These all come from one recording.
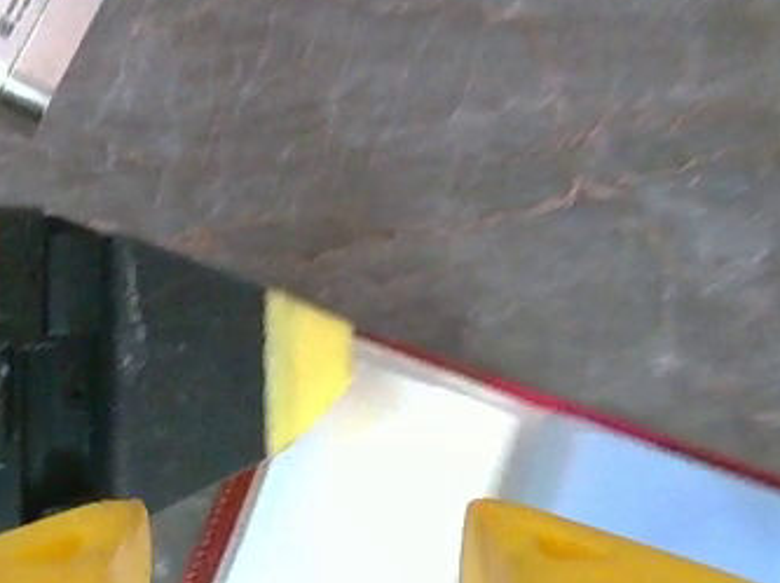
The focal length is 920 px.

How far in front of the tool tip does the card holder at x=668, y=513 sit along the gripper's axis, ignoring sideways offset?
8.4 cm.
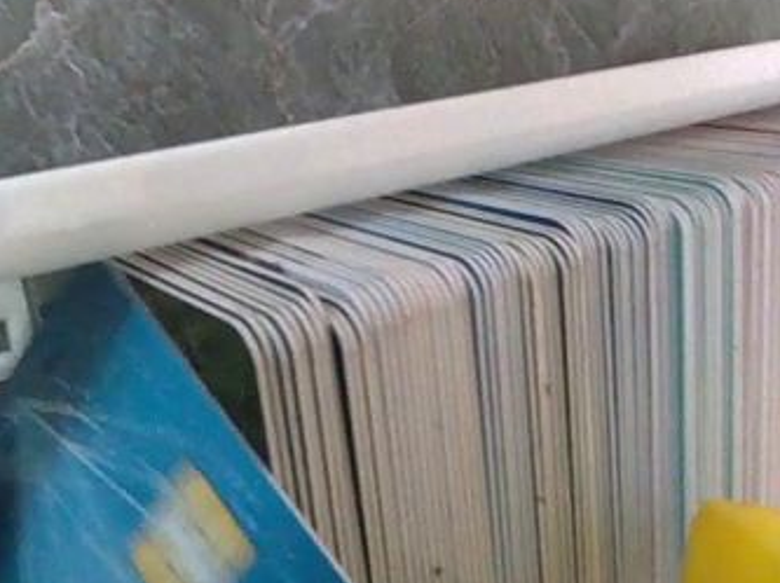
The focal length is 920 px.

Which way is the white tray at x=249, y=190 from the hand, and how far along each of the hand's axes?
Left 0.5 cm, up 3.8 cm and forward 0.5 cm.
